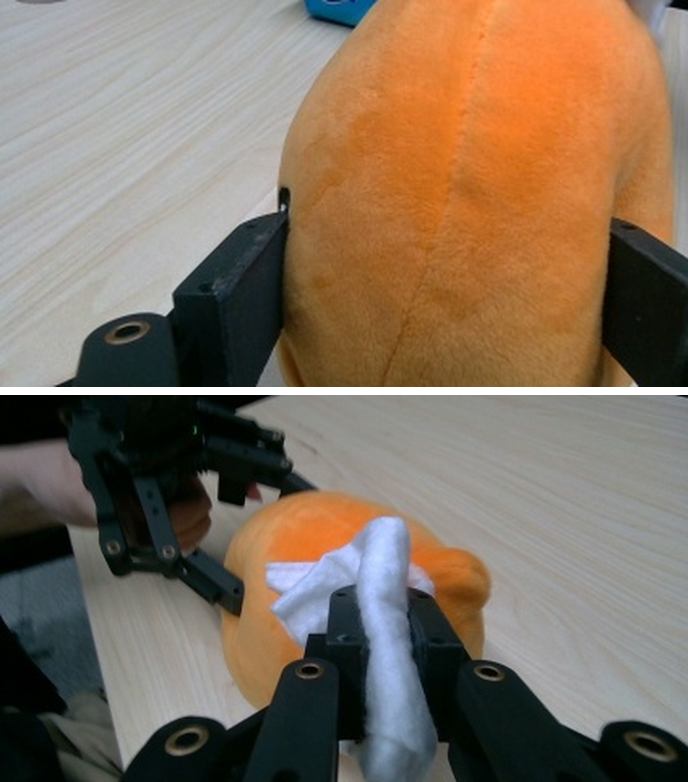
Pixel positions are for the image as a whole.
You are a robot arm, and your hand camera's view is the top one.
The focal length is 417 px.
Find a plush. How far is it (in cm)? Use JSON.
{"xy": [469, 218], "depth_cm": 6.7}
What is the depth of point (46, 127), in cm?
21.9
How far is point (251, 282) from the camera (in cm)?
7.2
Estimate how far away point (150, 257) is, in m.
0.168
